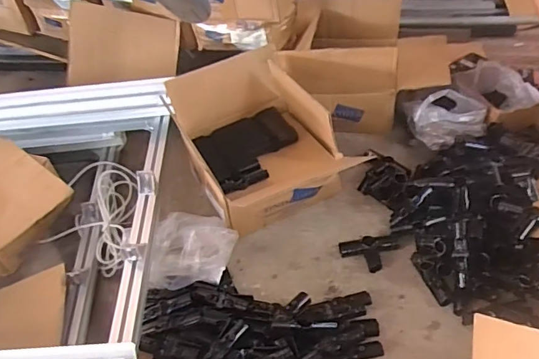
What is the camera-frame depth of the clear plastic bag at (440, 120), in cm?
121.2
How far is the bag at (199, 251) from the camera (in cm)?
101.1
